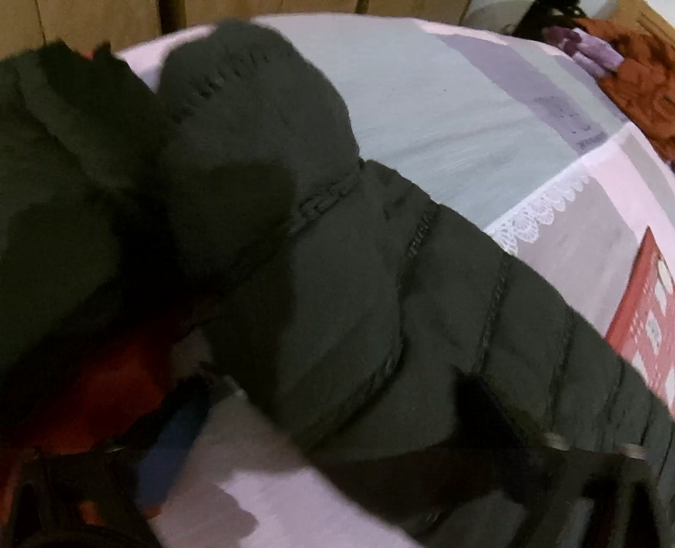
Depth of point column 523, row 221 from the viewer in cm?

I'd say 23.7 cm.

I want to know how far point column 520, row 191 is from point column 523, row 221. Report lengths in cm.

My estimate is 5.5 cm.

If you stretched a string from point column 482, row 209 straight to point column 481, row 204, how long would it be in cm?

Around 0.6 cm, point to point.

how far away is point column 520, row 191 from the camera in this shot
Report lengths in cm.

Close to 26.1 cm.

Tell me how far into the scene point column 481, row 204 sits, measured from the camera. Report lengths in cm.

Roughly 23.1 cm from the viewpoint.

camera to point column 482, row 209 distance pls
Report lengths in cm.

22.9 cm.

